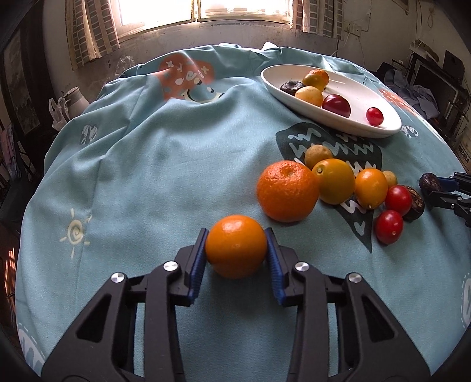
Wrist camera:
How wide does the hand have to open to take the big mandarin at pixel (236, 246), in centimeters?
The big mandarin at pixel (236, 246): about 3.5 cm.
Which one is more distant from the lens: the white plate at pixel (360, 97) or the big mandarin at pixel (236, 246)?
The white plate.
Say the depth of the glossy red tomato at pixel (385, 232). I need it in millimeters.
Close to 104 mm.
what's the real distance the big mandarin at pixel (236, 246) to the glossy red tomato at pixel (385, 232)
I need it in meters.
Roughly 0.120 m.
